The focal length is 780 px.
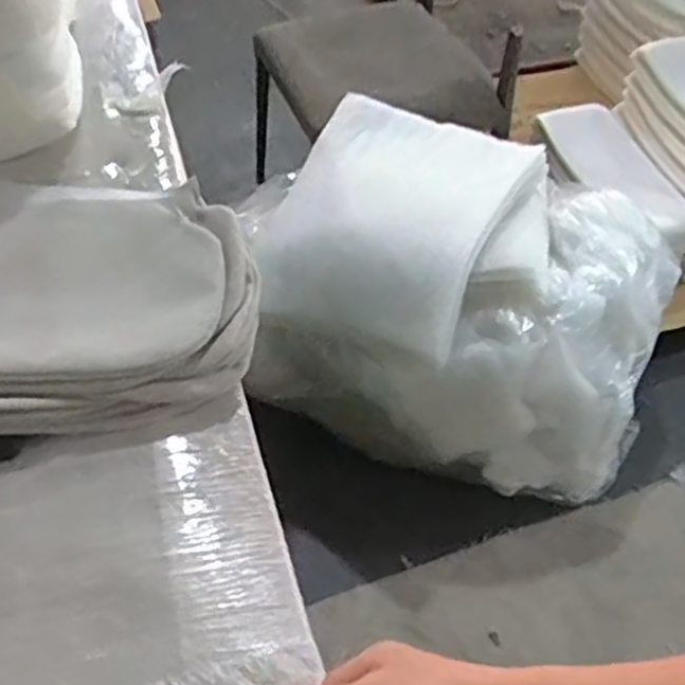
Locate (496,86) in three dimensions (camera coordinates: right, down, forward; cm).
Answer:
(33.2, -55.4, 170.0)

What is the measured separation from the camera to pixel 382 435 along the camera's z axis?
5.012 feet

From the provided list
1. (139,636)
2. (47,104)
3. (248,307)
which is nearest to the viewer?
(139,636)

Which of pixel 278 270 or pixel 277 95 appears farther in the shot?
pixel 277 95

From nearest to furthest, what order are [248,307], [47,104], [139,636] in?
1. [139,636]
2. [248,307]
3. [47,104]

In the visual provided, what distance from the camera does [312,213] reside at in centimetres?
138.4

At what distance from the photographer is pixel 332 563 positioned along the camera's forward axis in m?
1.526

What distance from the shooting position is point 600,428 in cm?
145.9

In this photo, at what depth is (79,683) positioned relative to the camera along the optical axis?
0.618 m

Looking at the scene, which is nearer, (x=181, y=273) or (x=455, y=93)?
(x=181, y=273)

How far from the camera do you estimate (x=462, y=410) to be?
55.15 inches

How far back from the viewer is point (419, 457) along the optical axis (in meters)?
1.511

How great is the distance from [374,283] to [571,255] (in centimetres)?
37.4

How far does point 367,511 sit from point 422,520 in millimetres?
118

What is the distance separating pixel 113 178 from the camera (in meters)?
1.028

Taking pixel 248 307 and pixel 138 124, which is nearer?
pixel 248 307

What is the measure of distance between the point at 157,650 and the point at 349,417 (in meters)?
0.932

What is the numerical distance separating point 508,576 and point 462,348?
44.2 centimetres

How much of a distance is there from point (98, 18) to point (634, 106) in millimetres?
1311

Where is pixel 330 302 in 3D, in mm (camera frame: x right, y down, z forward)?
(-20, -70, 1370)

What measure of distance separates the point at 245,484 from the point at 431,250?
2.120 feet

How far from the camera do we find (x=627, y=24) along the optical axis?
204.9 centimetres

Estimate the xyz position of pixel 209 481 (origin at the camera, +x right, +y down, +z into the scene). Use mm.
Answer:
(-129, 135, 754)
